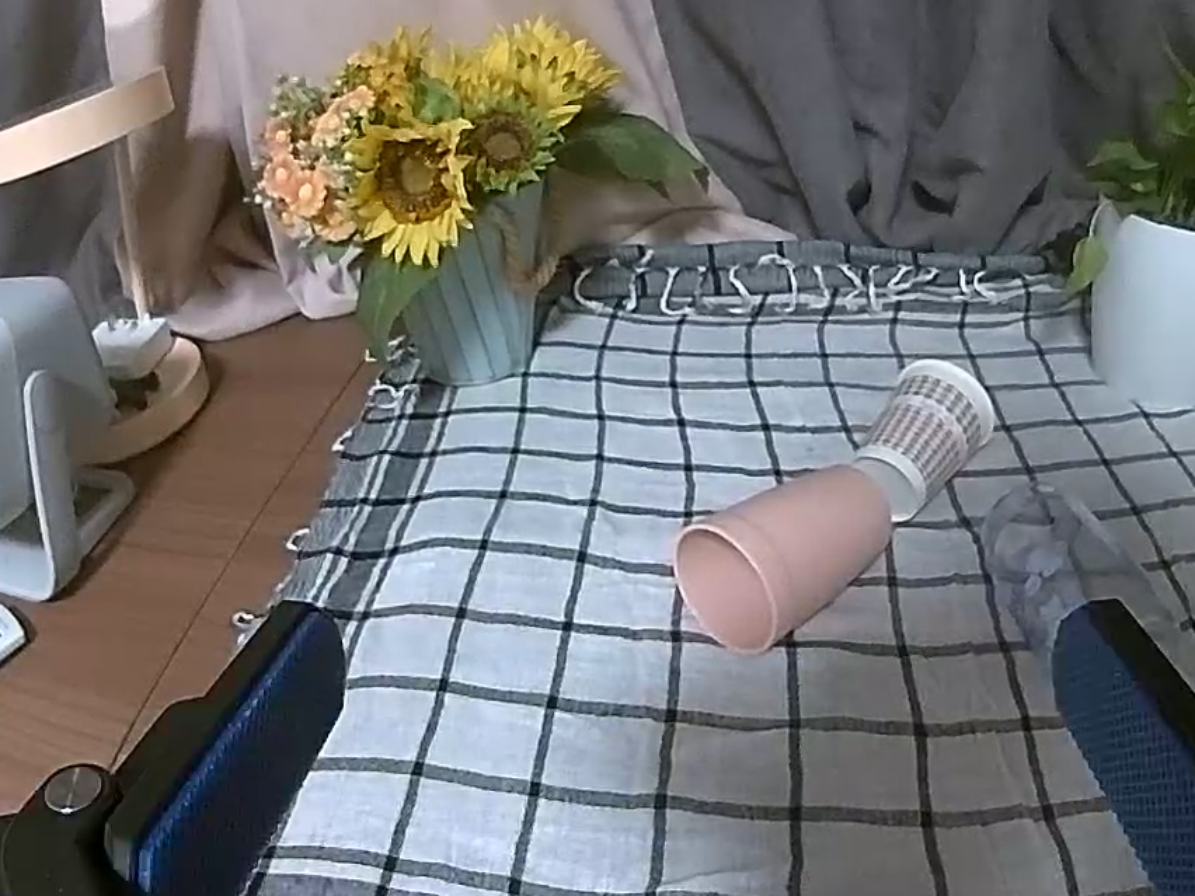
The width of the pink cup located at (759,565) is 3 inches.
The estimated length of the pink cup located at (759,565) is 5 inches.
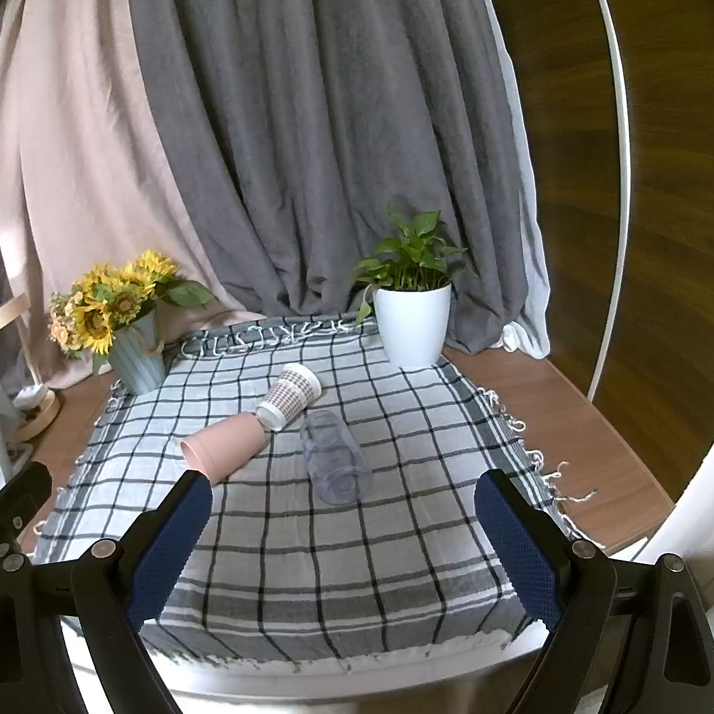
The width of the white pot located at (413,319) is 5 inches.
